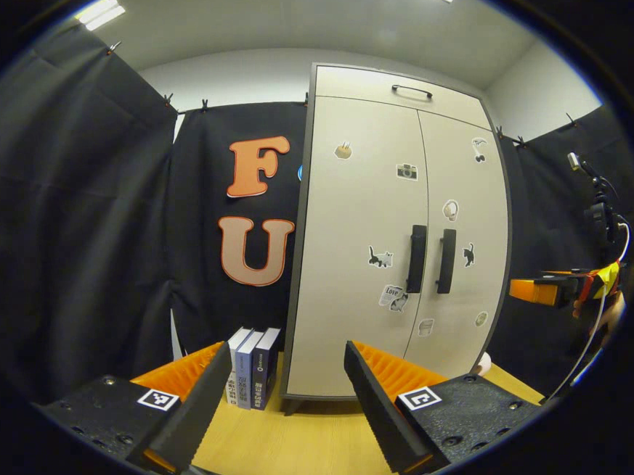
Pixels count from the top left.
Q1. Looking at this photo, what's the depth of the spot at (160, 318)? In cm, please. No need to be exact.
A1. Approximately 81 centimeters.

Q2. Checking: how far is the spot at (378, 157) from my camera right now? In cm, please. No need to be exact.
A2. Approximately 46 centimeters.

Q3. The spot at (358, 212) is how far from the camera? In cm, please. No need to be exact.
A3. Approximately 45 centimeters.

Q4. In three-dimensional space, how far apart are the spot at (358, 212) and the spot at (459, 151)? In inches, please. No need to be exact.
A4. Approximately 13 inches.

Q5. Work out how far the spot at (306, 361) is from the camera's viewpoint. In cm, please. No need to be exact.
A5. Approximately 45 centimeters.

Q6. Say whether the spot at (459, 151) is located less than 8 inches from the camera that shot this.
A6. No.

